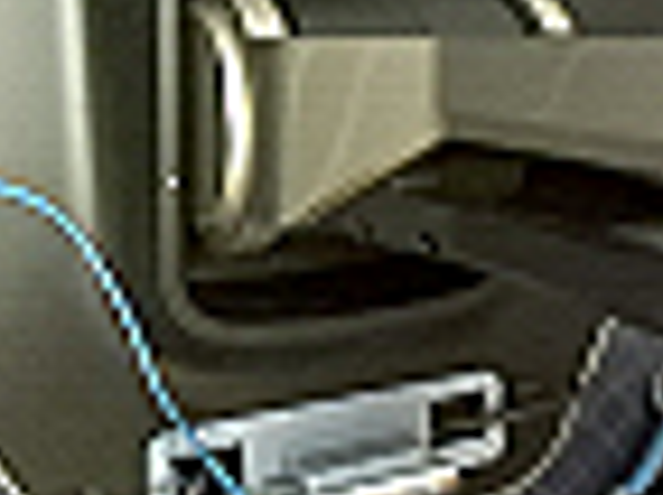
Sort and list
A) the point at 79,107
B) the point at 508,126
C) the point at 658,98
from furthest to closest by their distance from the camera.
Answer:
the point at 79,107 → the point at 508,126 → the point at 658,98

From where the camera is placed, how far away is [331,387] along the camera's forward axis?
463 millimetres

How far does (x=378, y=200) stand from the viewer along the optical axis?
0.29 m

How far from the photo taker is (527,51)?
0.730ft

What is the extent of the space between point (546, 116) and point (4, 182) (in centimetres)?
24.3

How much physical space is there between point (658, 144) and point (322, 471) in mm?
293

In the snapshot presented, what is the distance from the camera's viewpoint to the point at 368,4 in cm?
35.7

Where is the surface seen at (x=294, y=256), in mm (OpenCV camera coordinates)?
(-22, 5, 477)

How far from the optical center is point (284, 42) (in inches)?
11.86

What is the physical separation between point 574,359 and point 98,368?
11.87 inches

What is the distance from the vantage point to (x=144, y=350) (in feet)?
1.29

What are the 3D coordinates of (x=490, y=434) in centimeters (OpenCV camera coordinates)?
(8.9, 10.7, 51.4)

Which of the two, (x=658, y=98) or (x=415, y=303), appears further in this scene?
(x=415, y=303)

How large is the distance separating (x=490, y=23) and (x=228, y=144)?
13.0cm

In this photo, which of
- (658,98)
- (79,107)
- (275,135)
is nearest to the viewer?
(658,98)

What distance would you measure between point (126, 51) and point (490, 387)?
29.1cm

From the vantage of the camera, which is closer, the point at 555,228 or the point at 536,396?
the point at 555,228

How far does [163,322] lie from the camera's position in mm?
399

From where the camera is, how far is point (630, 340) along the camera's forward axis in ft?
3.60

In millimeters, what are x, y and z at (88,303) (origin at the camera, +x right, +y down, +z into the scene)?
(-114, 27, 385)

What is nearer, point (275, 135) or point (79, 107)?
point (275, 135)

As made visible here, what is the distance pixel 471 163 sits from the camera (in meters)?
0.28

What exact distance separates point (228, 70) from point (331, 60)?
0.06m
